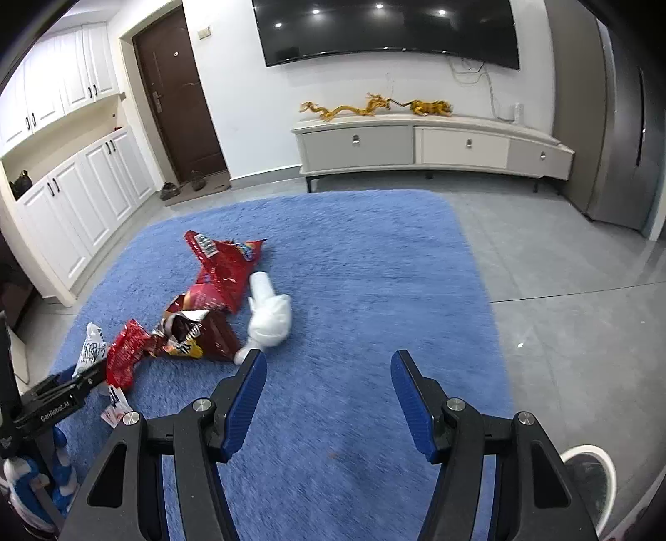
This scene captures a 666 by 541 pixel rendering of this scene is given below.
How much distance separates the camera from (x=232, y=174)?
165.9cm

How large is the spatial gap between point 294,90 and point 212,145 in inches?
47.53

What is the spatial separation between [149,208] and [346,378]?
8.931 feet

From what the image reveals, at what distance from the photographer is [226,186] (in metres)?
1.826

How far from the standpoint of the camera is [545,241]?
35.32 inches

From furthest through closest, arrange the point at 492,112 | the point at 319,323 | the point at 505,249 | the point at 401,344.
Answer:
the point at 492,112
the point at 505,249
the point at 319,323
the point at 401,344

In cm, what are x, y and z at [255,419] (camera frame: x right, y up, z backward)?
(-5.2, -9.2, -15.9)

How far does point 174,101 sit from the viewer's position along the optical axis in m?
1.608

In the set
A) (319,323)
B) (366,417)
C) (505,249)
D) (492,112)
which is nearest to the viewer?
(366,417)

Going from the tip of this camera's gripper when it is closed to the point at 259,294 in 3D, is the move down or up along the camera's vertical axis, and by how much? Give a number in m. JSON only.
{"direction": "up", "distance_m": 0.032}

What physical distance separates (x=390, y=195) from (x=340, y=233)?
0.107 m

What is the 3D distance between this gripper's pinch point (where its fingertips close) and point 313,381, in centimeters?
5.4

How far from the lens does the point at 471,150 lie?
1132 millimetres

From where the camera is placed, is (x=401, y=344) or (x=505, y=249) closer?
(x=401, y=344)

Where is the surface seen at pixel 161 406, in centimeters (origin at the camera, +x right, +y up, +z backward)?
(-14.5, -10.1, -17.0)

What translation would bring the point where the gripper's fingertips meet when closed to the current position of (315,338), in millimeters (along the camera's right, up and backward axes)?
(-12, -1, -70)

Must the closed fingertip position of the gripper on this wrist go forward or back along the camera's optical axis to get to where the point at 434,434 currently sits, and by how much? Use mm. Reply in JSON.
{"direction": "back", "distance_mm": 64}

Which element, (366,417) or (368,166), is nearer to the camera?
(366,417)

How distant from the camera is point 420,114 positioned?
113.4 centimetres

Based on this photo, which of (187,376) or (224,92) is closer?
(187,376)

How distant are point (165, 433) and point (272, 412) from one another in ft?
0.353

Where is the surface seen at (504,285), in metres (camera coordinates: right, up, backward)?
(0.642, 0.015, -0.775)

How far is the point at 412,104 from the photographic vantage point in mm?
1125

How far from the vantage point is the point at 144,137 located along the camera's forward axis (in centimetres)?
168.7

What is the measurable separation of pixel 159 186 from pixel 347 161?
2078 millimetres

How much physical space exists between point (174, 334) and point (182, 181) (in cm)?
282.4

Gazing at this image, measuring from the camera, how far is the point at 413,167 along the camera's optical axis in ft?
4.194
